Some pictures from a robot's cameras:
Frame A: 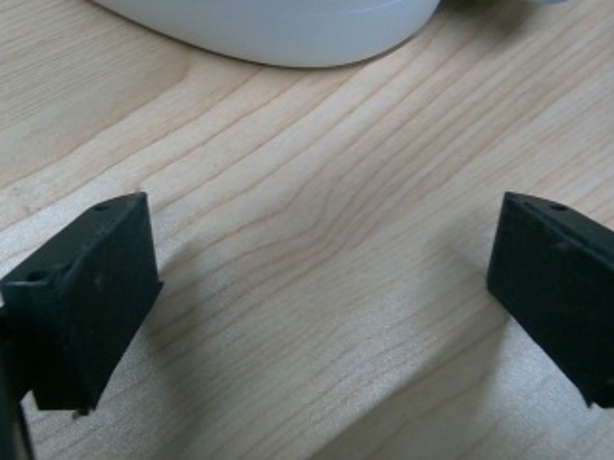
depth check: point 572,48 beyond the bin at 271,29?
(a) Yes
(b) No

(a) Yes

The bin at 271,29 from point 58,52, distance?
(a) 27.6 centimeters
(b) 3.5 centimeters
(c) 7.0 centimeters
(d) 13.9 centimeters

(c) 7.0 centimeters

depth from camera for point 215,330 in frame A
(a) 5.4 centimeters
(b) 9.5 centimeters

(b) 9.5 centimeters

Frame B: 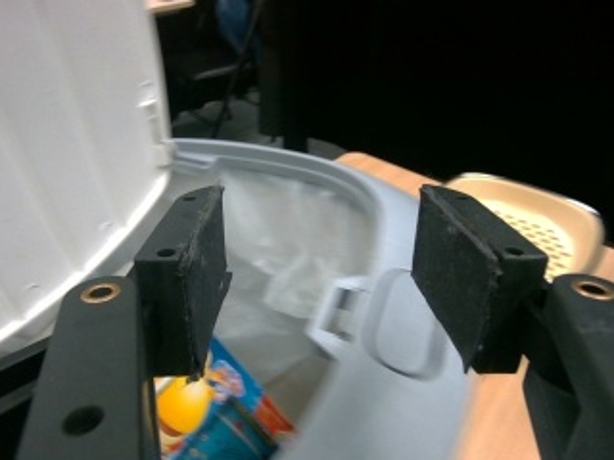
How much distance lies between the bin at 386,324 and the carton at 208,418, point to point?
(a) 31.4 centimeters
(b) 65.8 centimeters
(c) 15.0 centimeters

(c) 15.0 centimeters

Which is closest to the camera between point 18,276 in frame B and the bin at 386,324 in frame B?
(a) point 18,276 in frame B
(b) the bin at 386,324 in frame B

(b) the bin at 386,324 in frame B

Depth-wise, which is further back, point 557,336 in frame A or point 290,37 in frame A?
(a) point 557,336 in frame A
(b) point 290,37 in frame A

(b) point 290,37 in frame A

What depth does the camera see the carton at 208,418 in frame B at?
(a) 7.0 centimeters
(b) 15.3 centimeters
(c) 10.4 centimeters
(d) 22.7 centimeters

(d) 22.7 centimeters

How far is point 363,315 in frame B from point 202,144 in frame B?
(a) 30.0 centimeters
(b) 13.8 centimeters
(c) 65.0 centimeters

(b) 13.8 centimeters

